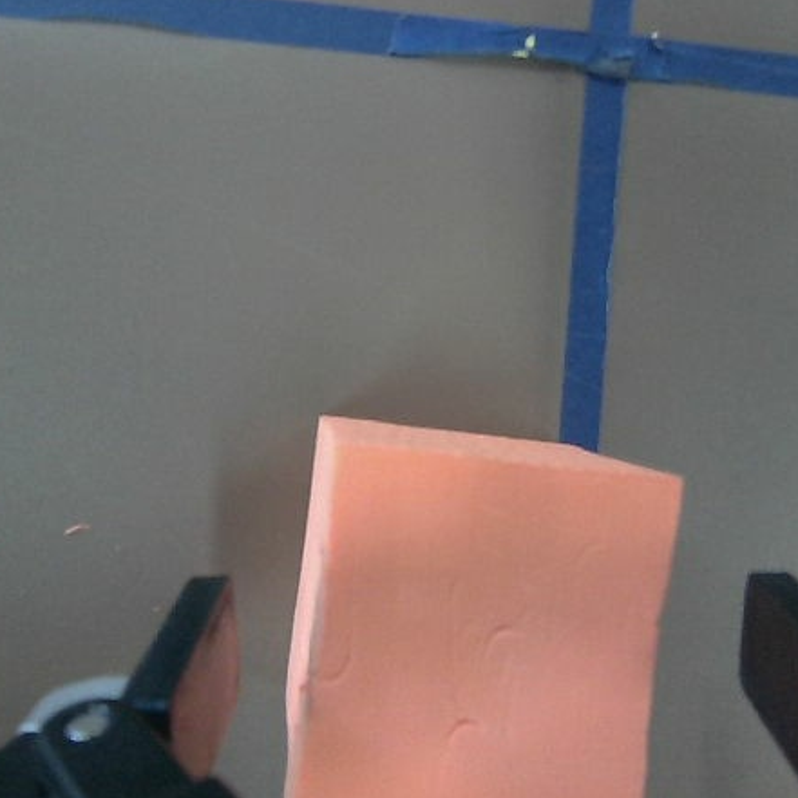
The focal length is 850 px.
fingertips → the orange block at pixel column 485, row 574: 0.028 m
